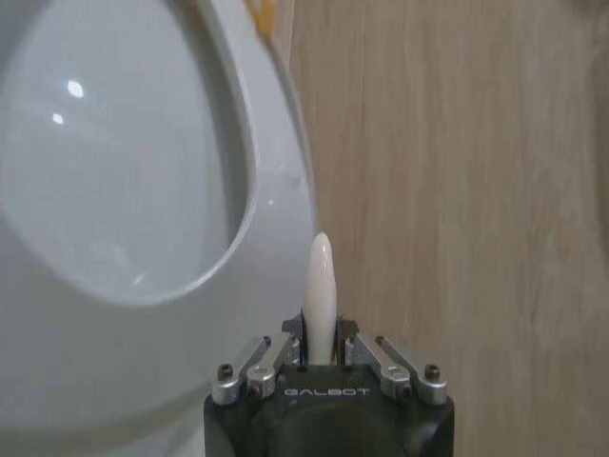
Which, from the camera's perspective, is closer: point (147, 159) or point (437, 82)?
point (147, 159)

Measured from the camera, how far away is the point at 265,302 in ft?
0.997

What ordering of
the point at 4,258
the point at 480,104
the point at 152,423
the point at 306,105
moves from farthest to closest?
the point at 306,105, the point at 480,104, the point at 152,423, the point at 4,258

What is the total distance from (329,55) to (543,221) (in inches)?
23.33

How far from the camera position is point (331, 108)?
31.37 inches

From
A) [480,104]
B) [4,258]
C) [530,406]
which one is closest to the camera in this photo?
[4,258]

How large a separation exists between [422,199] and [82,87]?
0.530 m

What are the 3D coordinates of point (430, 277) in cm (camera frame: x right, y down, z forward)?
(21.9, 6.0, 55.8)

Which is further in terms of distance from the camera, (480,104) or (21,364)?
(480,104)

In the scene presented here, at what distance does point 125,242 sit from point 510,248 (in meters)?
0.523

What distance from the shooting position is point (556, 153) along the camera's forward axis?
46.5 centimetres

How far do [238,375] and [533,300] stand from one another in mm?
486

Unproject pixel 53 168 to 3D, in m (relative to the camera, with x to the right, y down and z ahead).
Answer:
(-0.206, -0.039, 0.249)

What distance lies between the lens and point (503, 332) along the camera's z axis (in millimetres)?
470

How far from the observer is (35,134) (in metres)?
0.243

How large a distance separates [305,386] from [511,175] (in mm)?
513

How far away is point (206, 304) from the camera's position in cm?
25.7

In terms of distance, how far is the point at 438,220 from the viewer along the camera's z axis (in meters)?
0.567

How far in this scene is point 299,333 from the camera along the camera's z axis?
0.185 metres

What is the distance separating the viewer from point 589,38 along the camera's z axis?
46.3 centimetres

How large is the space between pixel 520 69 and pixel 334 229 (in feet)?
1.348

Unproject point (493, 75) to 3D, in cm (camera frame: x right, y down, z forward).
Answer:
(32.8, -21.0, 54.7)

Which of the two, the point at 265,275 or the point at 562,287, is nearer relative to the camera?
the point at 265,275
